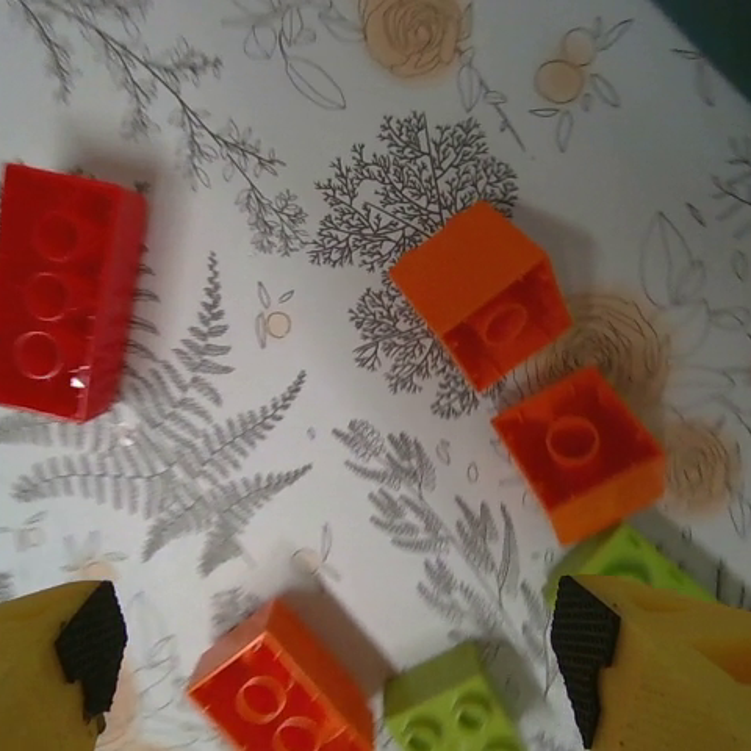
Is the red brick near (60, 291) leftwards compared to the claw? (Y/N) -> Y
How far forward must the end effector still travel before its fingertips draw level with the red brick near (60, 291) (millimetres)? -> Around 85 mm
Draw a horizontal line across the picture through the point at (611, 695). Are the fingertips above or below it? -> Above
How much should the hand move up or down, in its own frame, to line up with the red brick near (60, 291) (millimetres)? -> 24 mm up
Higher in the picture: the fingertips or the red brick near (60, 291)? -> The red brick near (60, 291)
